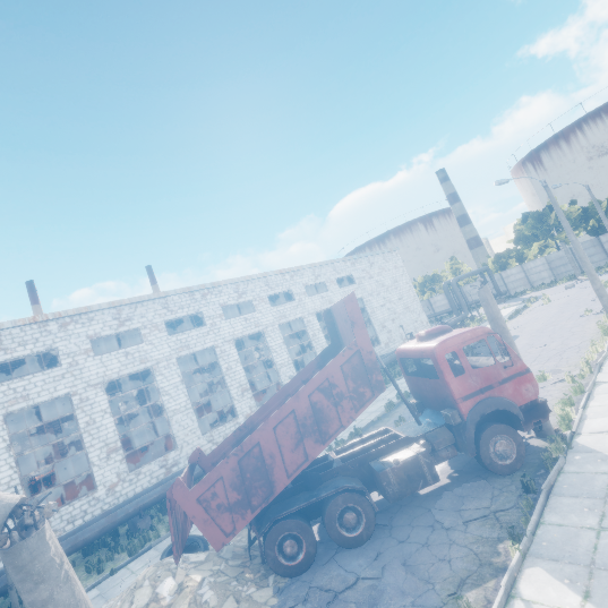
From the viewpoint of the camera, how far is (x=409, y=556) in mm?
8184

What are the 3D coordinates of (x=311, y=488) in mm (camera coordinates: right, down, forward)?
(166, 4594, 9198)

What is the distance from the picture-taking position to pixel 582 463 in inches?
365

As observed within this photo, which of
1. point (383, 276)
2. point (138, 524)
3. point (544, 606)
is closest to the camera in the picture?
point (544, 606)

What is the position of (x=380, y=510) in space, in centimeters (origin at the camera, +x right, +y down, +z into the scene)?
(210, 573, 1042)

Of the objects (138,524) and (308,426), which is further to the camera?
(138,524)

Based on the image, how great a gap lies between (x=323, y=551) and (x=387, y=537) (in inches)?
65.3

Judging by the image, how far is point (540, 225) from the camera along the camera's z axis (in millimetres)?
49321

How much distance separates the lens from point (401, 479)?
30.0 feet

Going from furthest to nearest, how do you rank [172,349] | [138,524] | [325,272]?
[325,272], [172,349], [138,524]

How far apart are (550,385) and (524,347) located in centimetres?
822

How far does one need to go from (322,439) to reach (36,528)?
6680mm

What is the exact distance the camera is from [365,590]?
25.1 feet

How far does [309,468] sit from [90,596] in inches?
324

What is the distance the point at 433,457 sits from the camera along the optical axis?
9.91 m

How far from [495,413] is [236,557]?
8.14 metres

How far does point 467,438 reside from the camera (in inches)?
380

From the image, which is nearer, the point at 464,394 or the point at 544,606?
the point at 544,606

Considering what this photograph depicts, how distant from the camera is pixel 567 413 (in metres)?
11.5

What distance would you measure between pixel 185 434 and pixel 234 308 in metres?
18.7

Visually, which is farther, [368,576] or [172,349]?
[172,349]

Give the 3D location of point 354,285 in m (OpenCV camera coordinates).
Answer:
(5.12, -1.85, 37.58)

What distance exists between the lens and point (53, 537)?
327 cm
